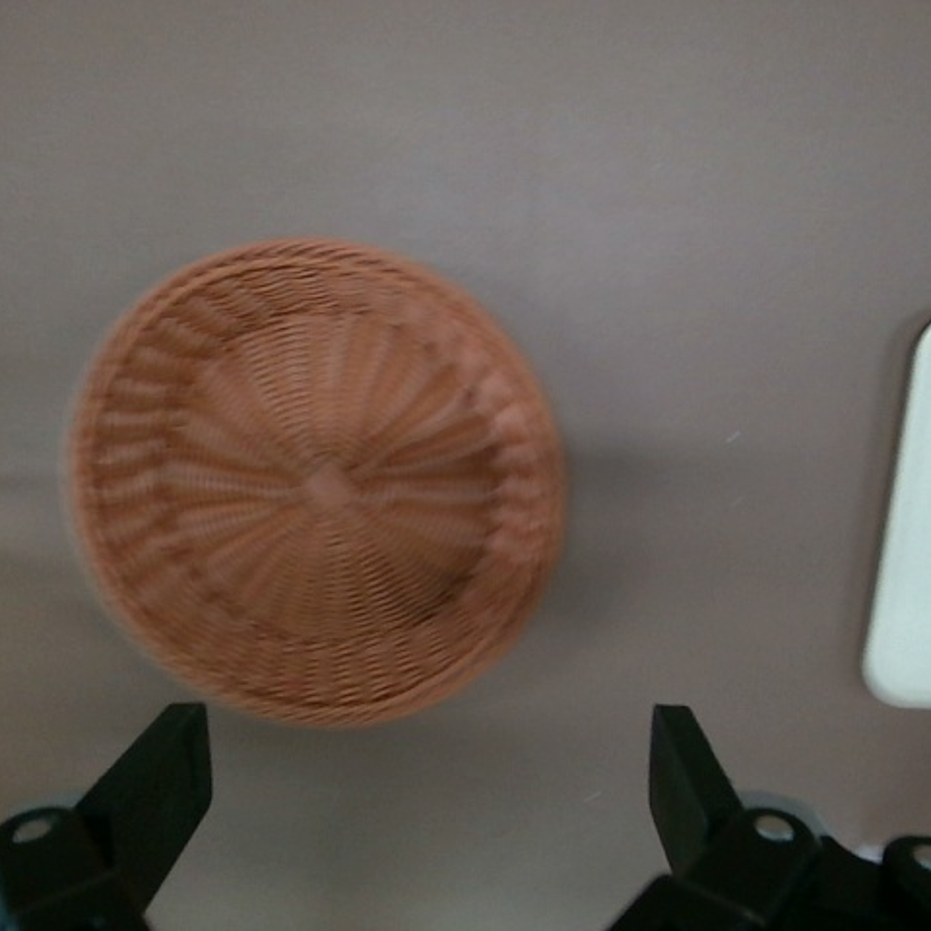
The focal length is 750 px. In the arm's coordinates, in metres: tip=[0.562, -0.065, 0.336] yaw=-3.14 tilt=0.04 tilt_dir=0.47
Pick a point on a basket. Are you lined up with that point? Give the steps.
Basket: at (319, 481)
Spot straight below the gripper: (488, 465)
Error right in the picture ≈ -0.110 m
Error up in the picture ≈ -0.011 m
Picture right, in the arm's axes = (cos(yaw), sin(yaw)) = (cos(-3.14), sin(-3.14)) = (-1.000, -0.002)
Picture up, in the arm's axes = (-sin(yaw), cos(yaw)) = (0.002, -1.000)
Move = error right * picture right + error up * picture up = -0.110 * (-1.000, -0.002) + (-0.011) * (0.002, -1.000) = (0.110, 0.011) m
New position = tip + move = (0.562, -0.065) + (0.110, 0.011) = (0.672, -0.054) m
Distance to move = sqrt(0.110^2 + 0.011^2) = 0.111 m
Lined up (within 0.02 m)? 0.111 >= 0.02, so no
